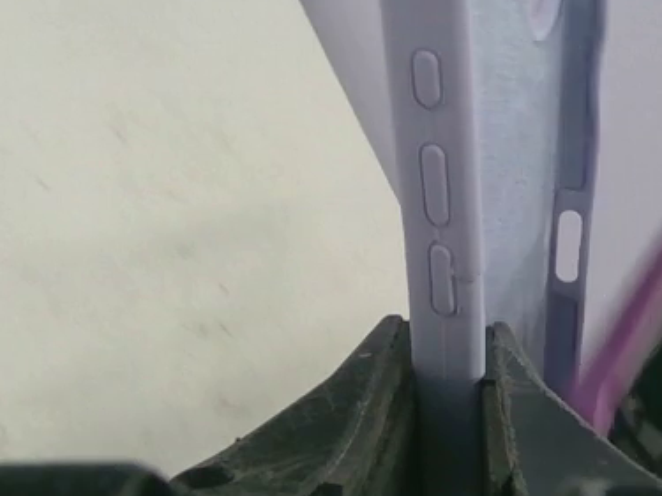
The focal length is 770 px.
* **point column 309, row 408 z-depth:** 9.9 cm
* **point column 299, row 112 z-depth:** 72.3 cm
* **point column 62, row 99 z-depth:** 50.4 cm
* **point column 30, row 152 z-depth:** 46.7 cm
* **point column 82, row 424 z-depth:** 41.3 cm
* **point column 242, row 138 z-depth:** 63.8 cm
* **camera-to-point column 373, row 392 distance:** 10.2 cm
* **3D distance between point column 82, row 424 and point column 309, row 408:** 34.3 cm
